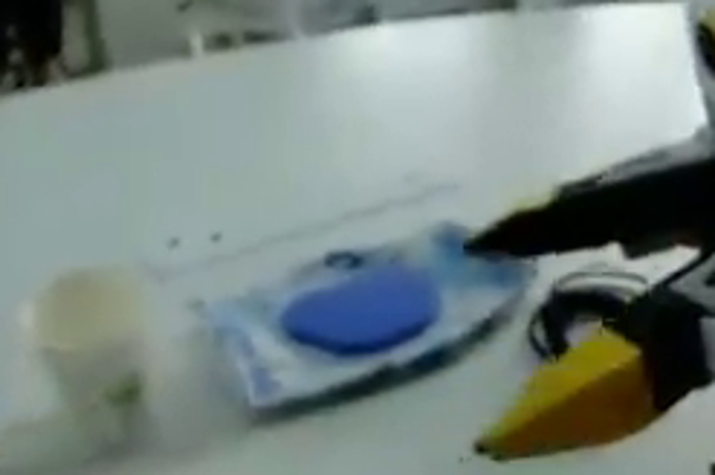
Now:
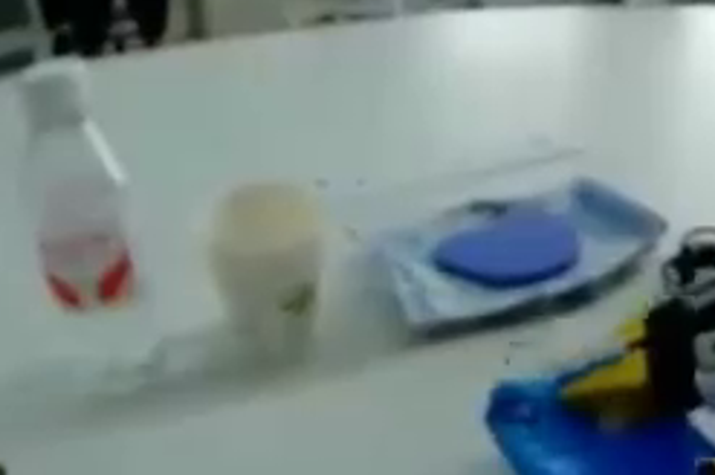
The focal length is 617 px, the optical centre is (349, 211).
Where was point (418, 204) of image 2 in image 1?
[271, 262]
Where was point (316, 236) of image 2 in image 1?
[138, 326]
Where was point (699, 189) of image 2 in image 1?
hidden
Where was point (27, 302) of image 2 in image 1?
out of view
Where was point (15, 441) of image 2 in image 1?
out of view
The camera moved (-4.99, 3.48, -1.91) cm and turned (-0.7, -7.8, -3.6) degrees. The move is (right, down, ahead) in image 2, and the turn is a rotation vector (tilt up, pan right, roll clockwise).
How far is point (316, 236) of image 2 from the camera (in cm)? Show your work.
Same point in image 1: (138, 326)
Lens distortion: too large to triangulate
Depth ≈ 31.5 cm
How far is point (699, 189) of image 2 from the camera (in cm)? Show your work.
Same point in image 1: hidden, so can't triangulate
Depth ≈ 50.1 cm
